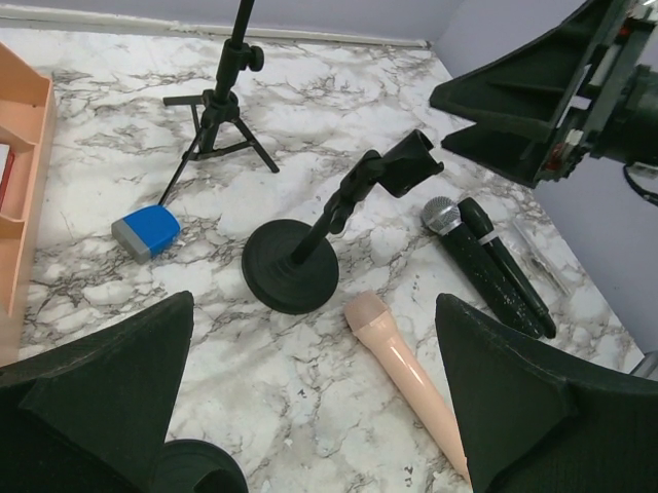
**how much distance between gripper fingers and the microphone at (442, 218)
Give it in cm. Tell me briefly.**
approx 43.6 centimetres

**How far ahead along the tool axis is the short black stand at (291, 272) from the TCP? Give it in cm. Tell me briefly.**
18.0 centimetres.

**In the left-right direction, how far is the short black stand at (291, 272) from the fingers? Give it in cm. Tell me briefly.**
It's 3.7 centimetres left.

